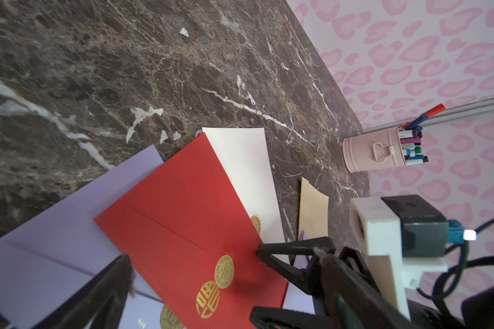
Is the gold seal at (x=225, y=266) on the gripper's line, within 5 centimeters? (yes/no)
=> no
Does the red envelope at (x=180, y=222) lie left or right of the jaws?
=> left
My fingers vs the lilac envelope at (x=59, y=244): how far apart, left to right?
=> 9.6 centimeters to the left
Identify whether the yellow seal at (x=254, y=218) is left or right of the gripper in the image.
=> right
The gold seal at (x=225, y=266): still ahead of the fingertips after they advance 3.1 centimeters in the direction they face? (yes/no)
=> yes
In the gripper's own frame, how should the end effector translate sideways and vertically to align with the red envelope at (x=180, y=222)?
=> 3.9 centimeters to the left; 3.2 centimeters down
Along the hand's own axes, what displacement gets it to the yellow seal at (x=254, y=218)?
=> 3.3 centimeters to the right; 7.6 centimeters down; 11.0 centimeters forward
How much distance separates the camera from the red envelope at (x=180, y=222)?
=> approx. 16.2 centimeters
